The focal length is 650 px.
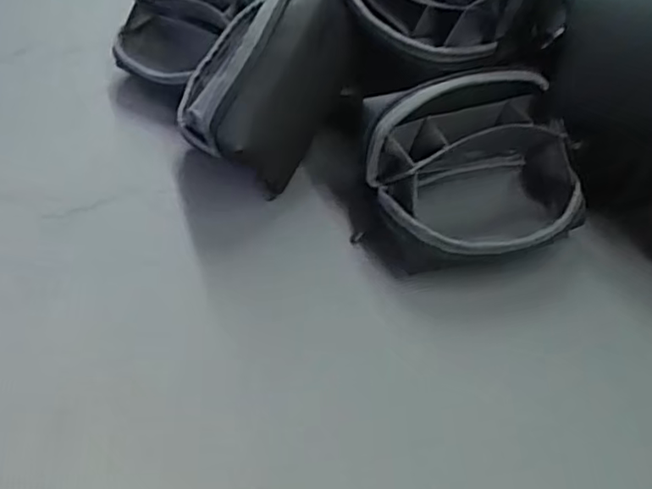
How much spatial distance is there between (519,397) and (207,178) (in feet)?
1.103

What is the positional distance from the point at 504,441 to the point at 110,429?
0.325 m

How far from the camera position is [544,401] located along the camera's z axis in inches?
20.27

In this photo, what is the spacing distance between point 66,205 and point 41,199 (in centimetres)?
2.6

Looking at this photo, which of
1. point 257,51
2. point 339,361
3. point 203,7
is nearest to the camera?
point 257,51

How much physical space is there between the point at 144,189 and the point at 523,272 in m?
0.344

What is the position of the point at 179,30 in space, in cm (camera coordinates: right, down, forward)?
(-16.6, -24.1, 73.2)

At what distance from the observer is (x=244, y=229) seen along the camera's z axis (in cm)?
55.4

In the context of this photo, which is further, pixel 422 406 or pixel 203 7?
pixel 203 7

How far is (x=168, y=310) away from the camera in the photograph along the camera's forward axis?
54.5 centimetres

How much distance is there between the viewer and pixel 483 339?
0.531 meters

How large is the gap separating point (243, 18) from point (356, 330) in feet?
1.017

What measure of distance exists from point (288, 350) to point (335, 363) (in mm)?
42

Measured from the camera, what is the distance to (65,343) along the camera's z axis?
1.734ft

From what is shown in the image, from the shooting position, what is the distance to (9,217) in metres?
0.574

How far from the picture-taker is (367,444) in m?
0.559

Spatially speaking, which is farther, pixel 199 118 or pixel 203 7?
pixel 203 7

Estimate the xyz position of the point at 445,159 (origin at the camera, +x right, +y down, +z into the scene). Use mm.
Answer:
(100, -71, 543)

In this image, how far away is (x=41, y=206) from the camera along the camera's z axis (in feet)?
1.912

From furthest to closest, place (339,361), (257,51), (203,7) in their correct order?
(203,7), (339,361), (257,51)

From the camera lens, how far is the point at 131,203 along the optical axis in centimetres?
58.4

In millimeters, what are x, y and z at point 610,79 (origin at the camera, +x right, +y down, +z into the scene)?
(218, -127, 497)

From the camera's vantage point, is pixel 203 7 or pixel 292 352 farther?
pixel 203 7
